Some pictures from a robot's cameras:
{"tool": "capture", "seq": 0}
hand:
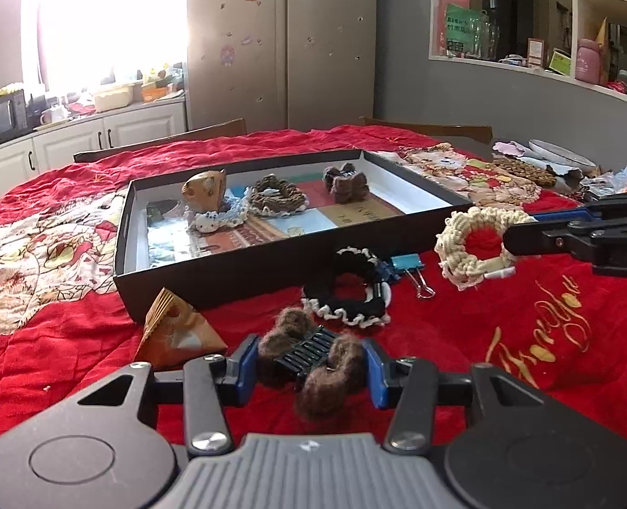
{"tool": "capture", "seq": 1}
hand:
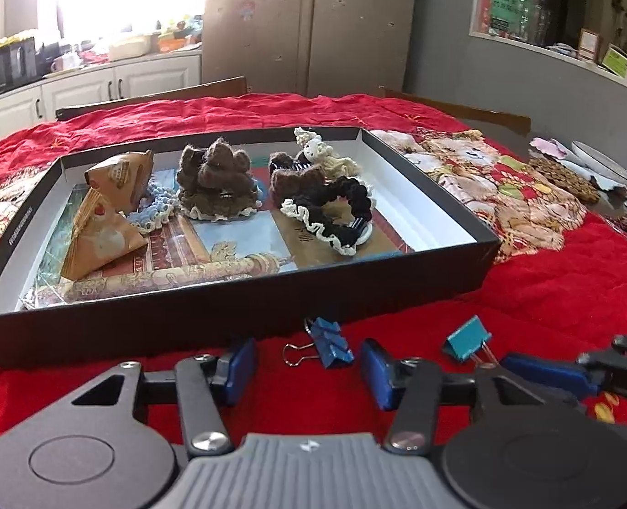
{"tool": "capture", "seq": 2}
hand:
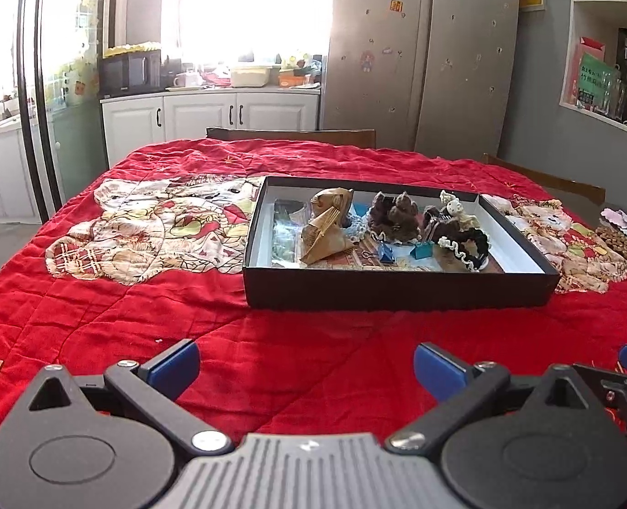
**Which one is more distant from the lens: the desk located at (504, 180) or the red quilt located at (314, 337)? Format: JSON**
{"value": "desk"}

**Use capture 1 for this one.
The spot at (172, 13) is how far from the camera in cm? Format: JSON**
{"value_cm": 144.5}

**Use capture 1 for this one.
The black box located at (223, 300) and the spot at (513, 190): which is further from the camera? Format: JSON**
{"value": "spot at (513, 190)"}

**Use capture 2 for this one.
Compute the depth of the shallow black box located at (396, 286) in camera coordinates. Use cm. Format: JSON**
{"value_cm": 27.9}

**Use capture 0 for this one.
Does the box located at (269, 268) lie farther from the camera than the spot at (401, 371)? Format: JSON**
{"value": true}

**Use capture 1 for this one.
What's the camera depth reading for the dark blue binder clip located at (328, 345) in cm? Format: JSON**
{"value_cm": 16.2}

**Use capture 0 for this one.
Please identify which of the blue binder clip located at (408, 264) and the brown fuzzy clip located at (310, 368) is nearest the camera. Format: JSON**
{"value": "brown fuzzy clip"}

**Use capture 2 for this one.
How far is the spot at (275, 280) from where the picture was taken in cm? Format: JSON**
{"value_cm": 27.1}

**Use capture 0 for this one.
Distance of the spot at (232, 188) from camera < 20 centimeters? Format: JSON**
{"value": false}

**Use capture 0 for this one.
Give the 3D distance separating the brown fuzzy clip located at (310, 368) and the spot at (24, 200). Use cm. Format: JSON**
{"value_cm": 60.7}

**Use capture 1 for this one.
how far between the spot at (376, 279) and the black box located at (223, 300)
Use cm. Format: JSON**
{"value_cm": 7.5}

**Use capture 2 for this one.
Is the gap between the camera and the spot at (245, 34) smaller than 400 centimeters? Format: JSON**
{"value": true}

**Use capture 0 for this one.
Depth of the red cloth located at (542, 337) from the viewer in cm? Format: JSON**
{"value_cm": 20.2}

